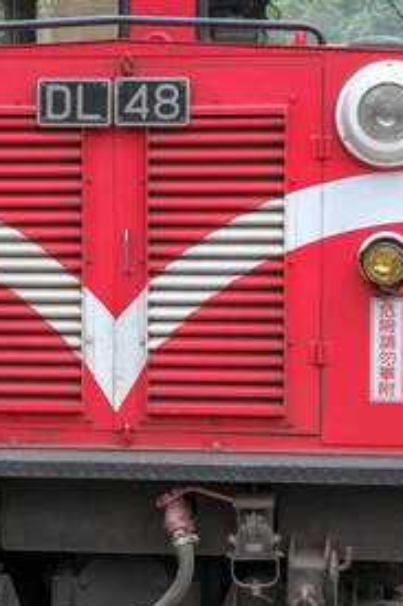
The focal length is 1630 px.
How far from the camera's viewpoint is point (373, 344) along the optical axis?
513 centimetres

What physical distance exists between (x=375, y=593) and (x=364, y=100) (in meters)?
1.65

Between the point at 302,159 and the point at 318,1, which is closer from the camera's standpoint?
the point at 302,159

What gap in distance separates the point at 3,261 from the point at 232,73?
94cm

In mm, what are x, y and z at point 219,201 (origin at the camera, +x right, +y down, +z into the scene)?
(55, -319, 5152)

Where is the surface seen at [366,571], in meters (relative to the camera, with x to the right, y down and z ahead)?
(0.54, 0.88, 5.37)

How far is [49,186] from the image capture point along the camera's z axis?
5.19m

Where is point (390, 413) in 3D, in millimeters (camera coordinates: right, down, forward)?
(590, 344, 5118)

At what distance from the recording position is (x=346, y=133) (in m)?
5.07

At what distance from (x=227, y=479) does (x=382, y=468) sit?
46 cm

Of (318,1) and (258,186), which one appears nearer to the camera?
(258,186)

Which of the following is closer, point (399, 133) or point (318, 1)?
point (399, 133)

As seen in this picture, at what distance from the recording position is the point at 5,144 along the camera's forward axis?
17.1 ft

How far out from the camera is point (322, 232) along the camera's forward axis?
16.8ft

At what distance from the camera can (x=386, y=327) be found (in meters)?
5.12

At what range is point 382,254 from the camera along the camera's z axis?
5.08 metres

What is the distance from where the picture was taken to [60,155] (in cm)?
519

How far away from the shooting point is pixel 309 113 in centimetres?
514

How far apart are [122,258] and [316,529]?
104cm

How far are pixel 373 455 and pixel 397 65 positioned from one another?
1203 millimetres

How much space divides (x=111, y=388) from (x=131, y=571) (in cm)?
63
